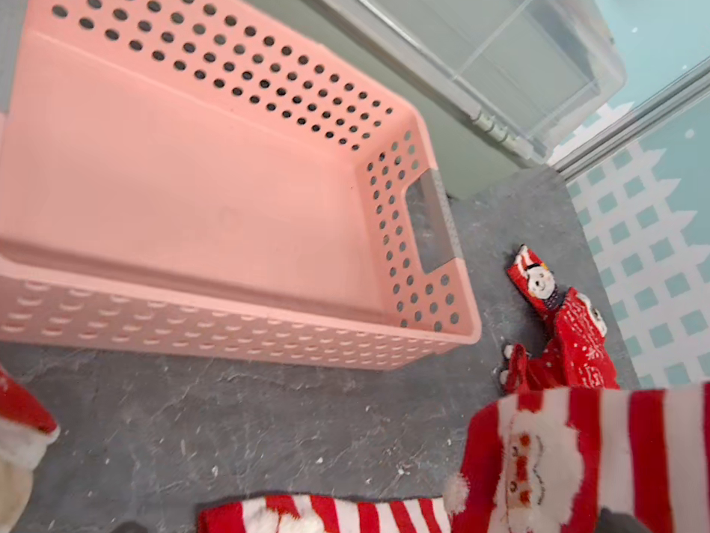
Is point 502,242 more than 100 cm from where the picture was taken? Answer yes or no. no
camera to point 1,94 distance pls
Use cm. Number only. 20.1
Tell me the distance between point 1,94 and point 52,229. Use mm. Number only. 85
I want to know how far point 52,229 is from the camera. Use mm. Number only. 270
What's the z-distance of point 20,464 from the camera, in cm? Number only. 21.3
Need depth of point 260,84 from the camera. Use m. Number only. 0.386
